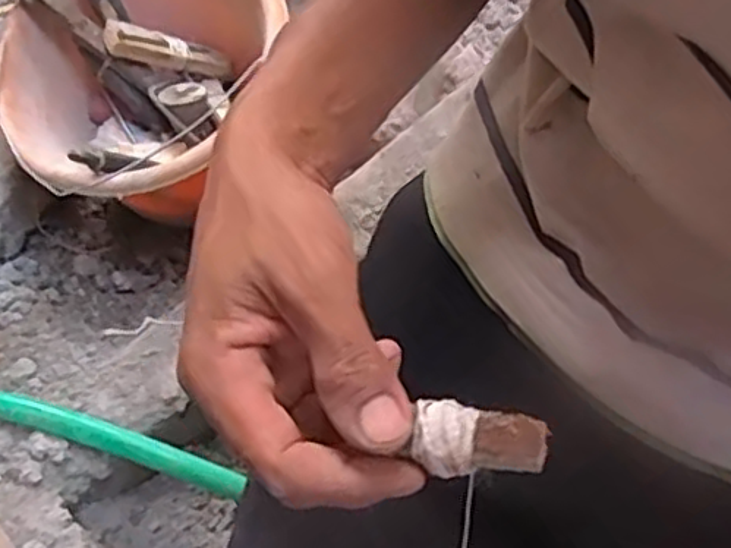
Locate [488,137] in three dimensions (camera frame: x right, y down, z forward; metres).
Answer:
(0.069, -0.077, 0.481)

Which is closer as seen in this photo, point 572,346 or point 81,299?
point 572,346

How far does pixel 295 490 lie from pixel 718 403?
22.1 cm

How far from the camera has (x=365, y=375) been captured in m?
0.28

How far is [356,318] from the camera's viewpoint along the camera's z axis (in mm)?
283

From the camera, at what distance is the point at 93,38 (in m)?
0.73

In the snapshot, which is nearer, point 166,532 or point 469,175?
point 469,175

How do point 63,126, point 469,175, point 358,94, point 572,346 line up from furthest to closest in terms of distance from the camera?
1. point 63,126
2. point 469,175
3. point 572,346
4. point 358,94

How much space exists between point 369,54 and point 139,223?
491mm

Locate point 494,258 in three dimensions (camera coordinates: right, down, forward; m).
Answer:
(0.065, -0.008, 0.431)

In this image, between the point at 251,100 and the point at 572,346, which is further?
the point at 572,346

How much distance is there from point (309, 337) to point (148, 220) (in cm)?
56.9

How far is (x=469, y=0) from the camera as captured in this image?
0.42 metres

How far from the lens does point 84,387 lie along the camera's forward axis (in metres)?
0.65

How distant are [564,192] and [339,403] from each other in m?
0.20

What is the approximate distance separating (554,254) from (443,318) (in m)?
0.12

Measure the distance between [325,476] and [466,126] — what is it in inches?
10.82

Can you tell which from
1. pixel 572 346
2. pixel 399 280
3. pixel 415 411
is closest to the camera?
pixel 415 411

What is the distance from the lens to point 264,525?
42.7 cm

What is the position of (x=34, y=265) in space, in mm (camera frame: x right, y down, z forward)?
(-293, -7, 755)

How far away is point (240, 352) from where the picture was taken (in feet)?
0.94

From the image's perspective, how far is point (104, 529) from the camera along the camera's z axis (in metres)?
0.66

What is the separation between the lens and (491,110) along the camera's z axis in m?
0.49
